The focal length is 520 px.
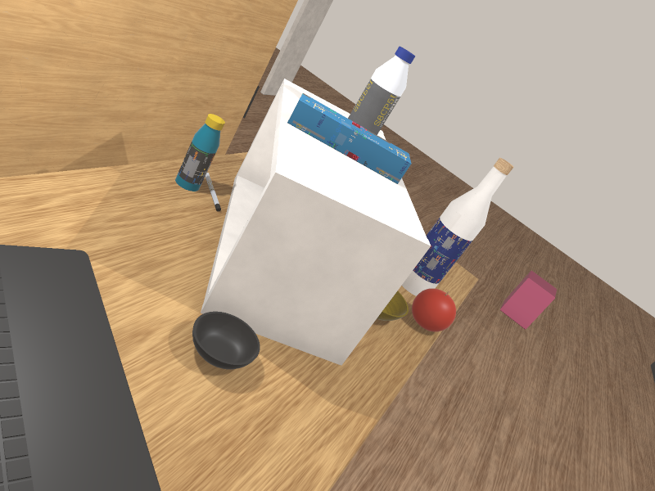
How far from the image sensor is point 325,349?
2.341 feet

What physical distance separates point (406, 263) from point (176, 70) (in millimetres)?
775

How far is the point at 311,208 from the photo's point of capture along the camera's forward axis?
0.600 meters

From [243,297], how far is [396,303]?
13.53 inches

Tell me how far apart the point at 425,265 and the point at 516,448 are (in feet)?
4.450

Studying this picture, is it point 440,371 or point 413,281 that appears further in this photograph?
point 440,371

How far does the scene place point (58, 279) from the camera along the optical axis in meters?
0.579

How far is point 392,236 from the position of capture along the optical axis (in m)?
0.625

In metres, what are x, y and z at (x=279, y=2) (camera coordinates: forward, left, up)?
(1.278, 0.118, 0.600)

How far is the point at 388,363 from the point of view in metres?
0.792

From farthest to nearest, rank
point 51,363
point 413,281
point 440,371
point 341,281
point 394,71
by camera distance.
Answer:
point 440,371
point 413,281
point 394,71
point 341,281
point 51,363

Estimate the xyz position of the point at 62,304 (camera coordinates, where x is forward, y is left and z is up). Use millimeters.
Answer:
(555, 283, -63)

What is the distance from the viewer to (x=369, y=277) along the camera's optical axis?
0.654 metres

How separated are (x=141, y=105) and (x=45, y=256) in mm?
623

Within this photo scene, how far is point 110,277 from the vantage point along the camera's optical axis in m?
0.640

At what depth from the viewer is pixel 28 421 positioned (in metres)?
0.438

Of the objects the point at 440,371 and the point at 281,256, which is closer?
the point at 281,256

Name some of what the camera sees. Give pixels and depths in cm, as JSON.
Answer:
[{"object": "bowl", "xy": [225, 340], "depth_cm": 64.7}, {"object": "pencil", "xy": [213, 192], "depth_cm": 92.5}, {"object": "box", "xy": [350, 138], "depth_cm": 74.2}, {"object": "bottle", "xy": [456, 231], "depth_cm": 95.4}]
